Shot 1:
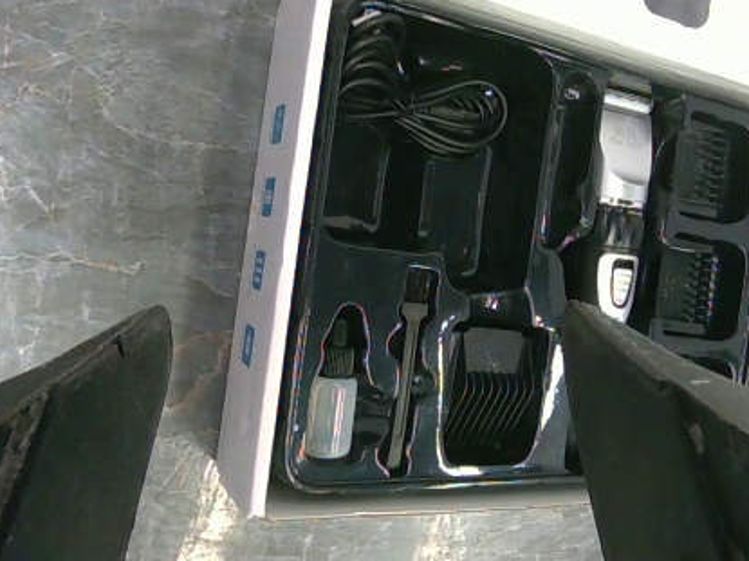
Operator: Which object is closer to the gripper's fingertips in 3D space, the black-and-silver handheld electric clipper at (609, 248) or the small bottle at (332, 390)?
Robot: small bottle
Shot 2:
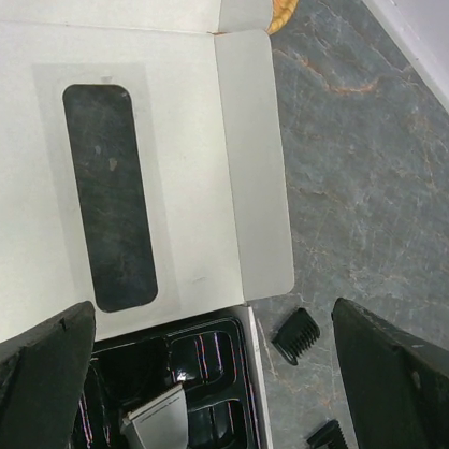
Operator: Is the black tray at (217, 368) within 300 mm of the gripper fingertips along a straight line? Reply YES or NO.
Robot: YES
